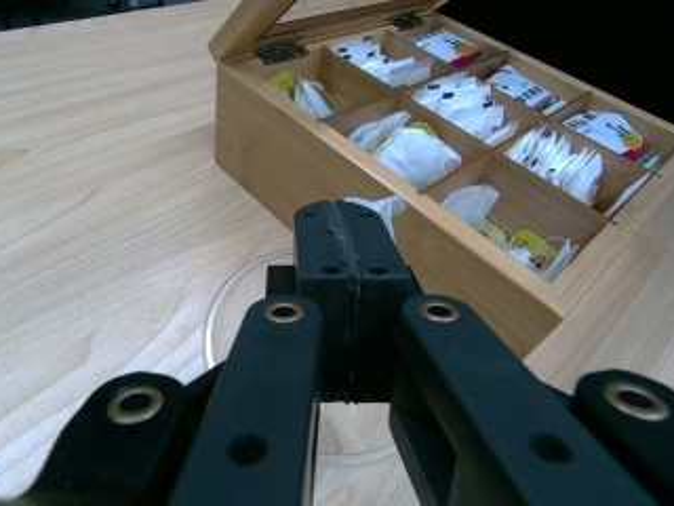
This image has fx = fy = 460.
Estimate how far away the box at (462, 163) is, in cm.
23.5
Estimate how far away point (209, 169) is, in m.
0.321
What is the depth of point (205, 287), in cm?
25.2
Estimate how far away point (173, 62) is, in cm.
41.8
